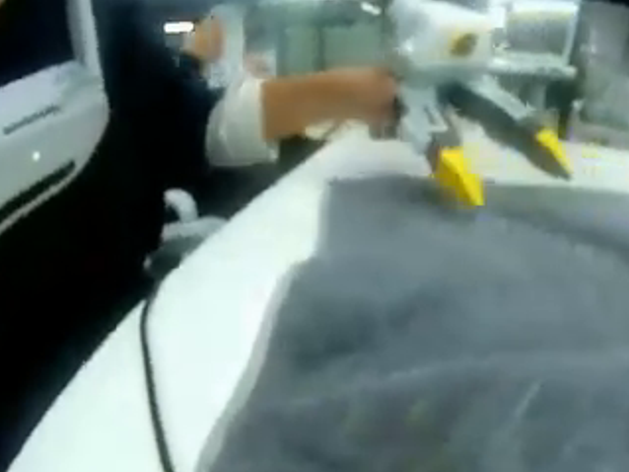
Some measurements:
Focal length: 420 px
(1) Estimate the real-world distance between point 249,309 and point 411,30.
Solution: 25.2 centimeters.
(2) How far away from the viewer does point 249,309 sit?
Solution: 22.9 centimeters.
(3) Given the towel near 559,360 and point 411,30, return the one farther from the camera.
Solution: Point 411,30.
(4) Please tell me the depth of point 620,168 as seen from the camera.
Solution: 46.7 centimeters.
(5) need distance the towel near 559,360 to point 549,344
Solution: 1.4 centimeters.
